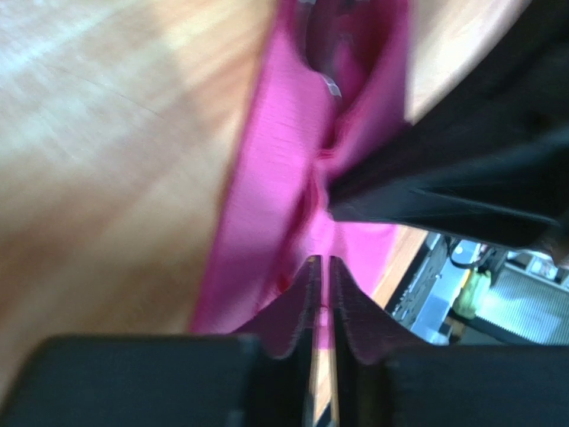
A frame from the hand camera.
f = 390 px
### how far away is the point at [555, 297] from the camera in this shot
3.674 meters

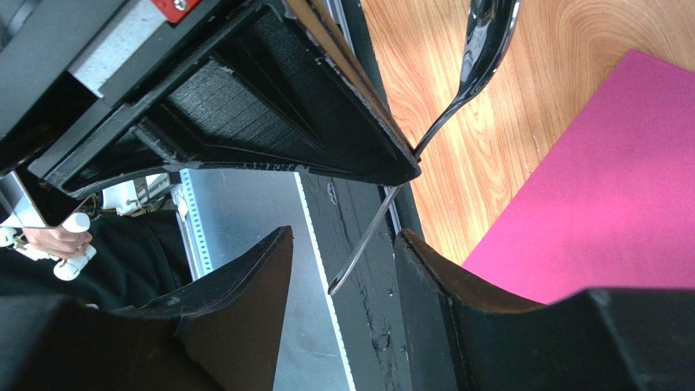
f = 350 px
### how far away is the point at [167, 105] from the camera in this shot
0.108 meters

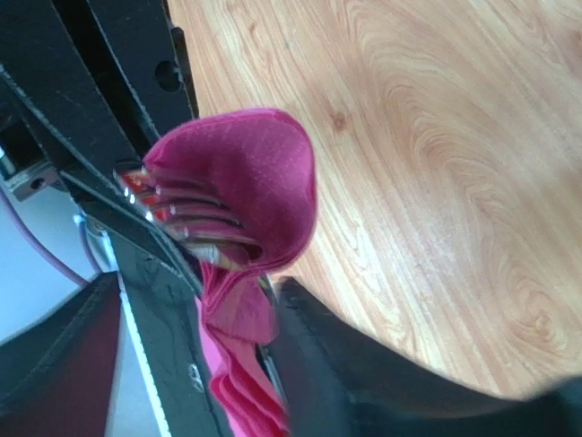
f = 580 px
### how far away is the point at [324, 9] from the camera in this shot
0.481 meters

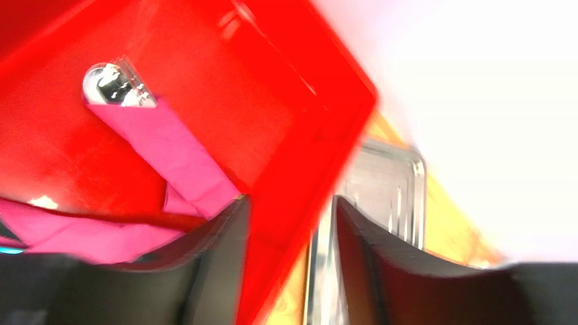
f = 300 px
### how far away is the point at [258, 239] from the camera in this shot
0.321 meters

